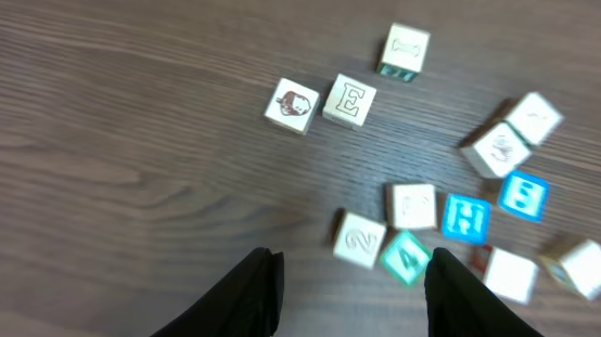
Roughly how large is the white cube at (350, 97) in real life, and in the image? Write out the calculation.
Real size ≈ 3.2 cm
Edges: (340, 122), (357, 82)
Size in pixels = √((357 − 340)² + (122 − 82)²) = 43 px
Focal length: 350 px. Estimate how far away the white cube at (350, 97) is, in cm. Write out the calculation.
Depth = focal length × real size / size in pixels = 350 × 3.2 / 43 = 26.0 cm
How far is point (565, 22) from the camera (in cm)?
30.1
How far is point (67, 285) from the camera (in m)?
0.258
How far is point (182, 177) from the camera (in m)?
0.271
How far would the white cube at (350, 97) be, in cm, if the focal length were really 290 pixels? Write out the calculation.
Depth = focal length × real size / size in pixels = 290 × 3.2 / 43 = 21.6 cm
